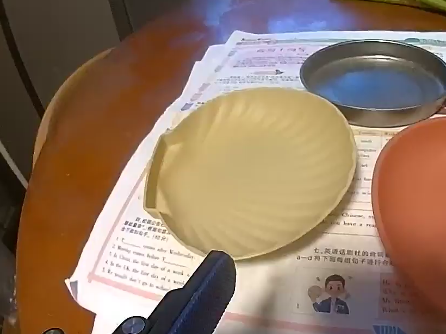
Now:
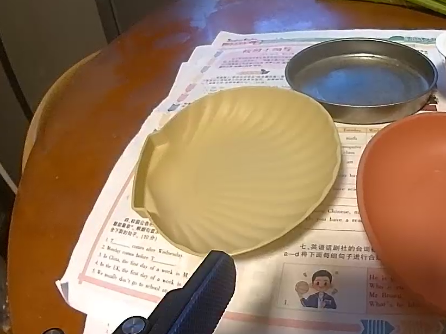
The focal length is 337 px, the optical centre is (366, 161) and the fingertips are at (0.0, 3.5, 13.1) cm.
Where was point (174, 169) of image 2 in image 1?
[187, 169]
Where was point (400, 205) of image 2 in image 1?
[414, 209]
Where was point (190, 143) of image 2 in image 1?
[203, 144]
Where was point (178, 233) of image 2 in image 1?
[190, 234]
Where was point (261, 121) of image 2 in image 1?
[276, 123]
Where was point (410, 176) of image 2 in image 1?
[425, 180]
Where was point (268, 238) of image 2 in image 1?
[282, 242]
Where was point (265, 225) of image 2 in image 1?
[279, 228]
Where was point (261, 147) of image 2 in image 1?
[275, 149]
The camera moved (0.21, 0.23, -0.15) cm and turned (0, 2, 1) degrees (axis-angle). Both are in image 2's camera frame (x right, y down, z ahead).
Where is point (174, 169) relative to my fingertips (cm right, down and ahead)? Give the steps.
Same point in image 1: (187, 169)
Lens distortion: too large to triangulate
Depth ~ 21.5 cm
Right of the camera ~ -14.0 cm
Down from the camera ~ 0.6 cm
From the fingertips = (right, down, depth) - fingertips = (-14.0, 0.6, 21.5) - (0.0, 3.5, 13.1) = (-14.0, -2.9, 8.4) cm
Is that point where the fingertips would close? no
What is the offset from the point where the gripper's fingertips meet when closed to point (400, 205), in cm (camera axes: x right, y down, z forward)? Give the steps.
Same point in image 1: (414, 209)
Lens distortion: small
With the camera's turn undone = (414, 209) rotated by (0, -2, -1) degrees = (403, 208)
Shift in x = 403 - 400 = 3 px, too small to triangulate
Depth ~ 20.0 cm
Right of the camera = (x - centre x) * depth / focal length = (400 - 366) * 20.0 / 337 = 2.0 cm
Down from the camera = (y - centre y) * depth / focal length = (205 - 161) * 20.0 / 337 = 2.6 cm
From the fingertips = (right, down, depth) - fingertips = (2.0, 2.6, 20.0) - (0.0, 3.5, 13.1) = (2.0, -0.9, 6.9) cm
Is that point where the fingertips would close? no
